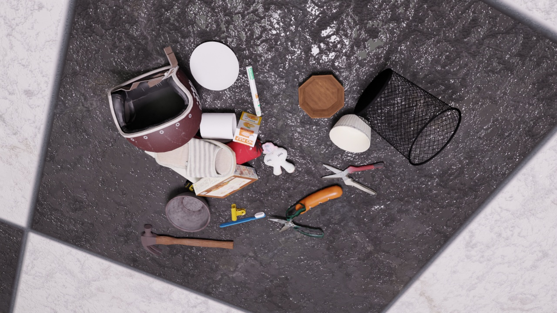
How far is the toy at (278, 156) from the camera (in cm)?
120.7
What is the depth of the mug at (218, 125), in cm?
116.0
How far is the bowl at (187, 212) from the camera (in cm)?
130.4
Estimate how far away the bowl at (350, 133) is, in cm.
111.3
